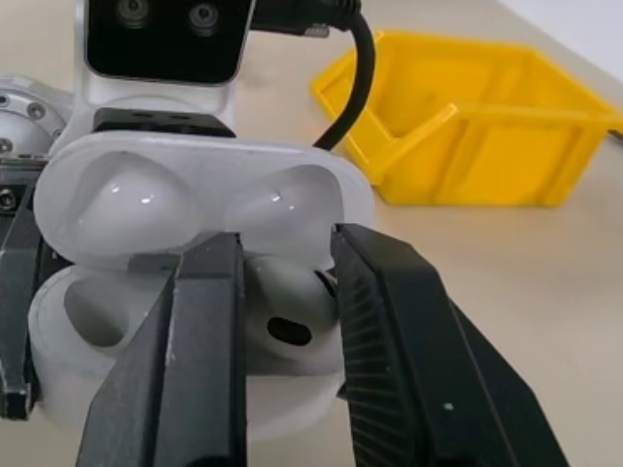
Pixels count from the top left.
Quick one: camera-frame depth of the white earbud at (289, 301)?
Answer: It's 10.5 centimeters away.
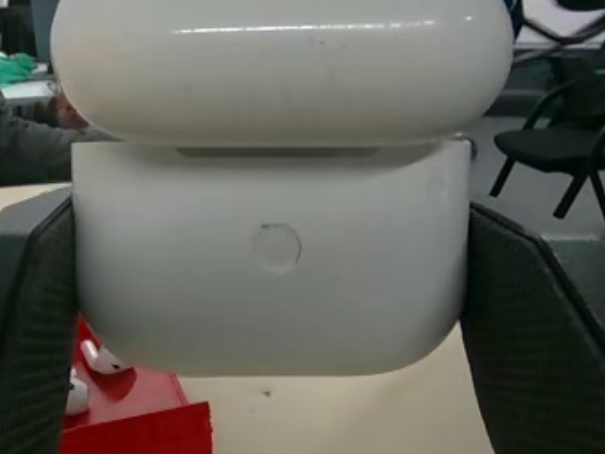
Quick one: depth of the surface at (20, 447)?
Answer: It's 6.8 centimeters away.
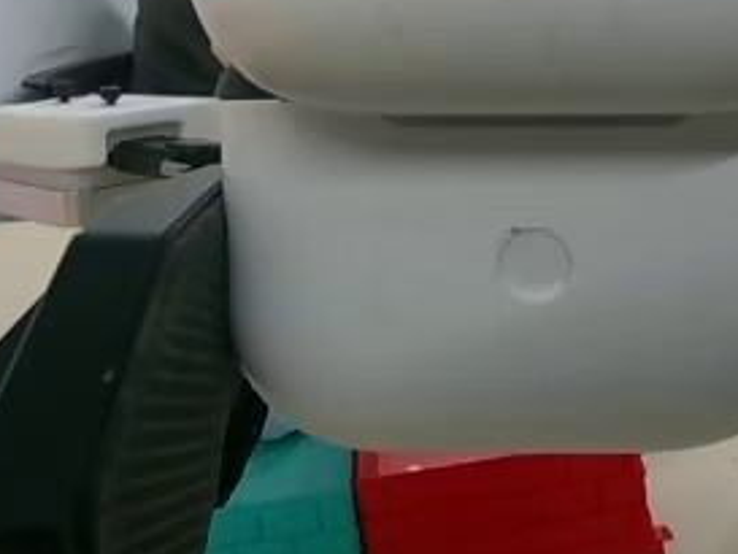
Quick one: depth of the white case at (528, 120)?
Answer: It's 8.2 centimeters away.
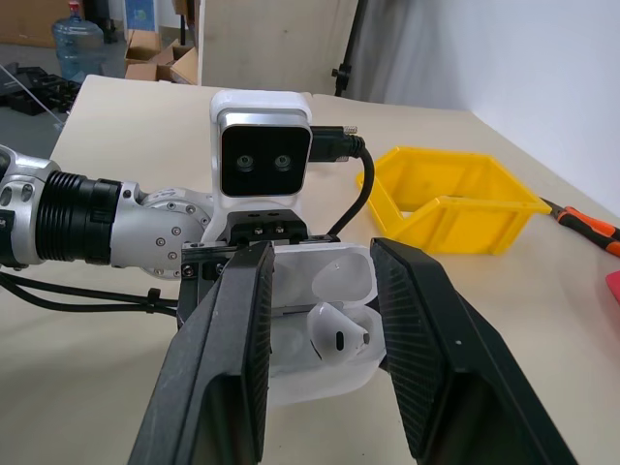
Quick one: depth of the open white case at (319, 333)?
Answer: It's 12.5 centimeters away.
